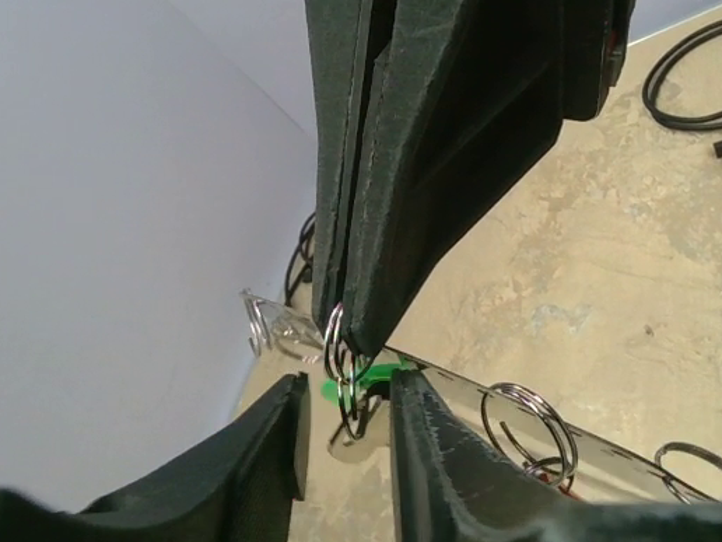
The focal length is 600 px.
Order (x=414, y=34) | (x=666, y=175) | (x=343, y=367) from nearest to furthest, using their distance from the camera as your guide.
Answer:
1. (x=414, y=34)
2. (x=343, y=367)
3. (x=666, y=175)

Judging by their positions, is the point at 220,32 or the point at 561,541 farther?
the point at 220,32

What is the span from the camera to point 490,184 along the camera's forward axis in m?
0.14

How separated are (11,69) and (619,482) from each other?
0.74m

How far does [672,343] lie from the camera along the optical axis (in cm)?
43.1

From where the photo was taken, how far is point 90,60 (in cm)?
76.2

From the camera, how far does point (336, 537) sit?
0.54 m

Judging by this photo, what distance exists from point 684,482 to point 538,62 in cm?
34.2

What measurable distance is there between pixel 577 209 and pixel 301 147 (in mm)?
540

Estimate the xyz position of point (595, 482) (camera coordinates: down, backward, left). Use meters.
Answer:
(0.148, -0.411, -0.165)

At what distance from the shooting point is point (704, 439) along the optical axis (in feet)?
1.24

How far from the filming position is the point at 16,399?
63.4cm

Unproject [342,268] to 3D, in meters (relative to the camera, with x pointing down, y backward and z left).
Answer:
(-0.001, -0.124, 0.004)

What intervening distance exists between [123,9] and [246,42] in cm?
16.8

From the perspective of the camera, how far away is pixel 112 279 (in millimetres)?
730

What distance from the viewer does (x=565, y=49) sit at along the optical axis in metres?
0.14

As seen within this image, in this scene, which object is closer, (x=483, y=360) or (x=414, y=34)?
(x=414, y=34)

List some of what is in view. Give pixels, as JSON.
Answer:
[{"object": "green-tagged key", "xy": [378, 373]}, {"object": "keyring", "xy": [568, 451]}]
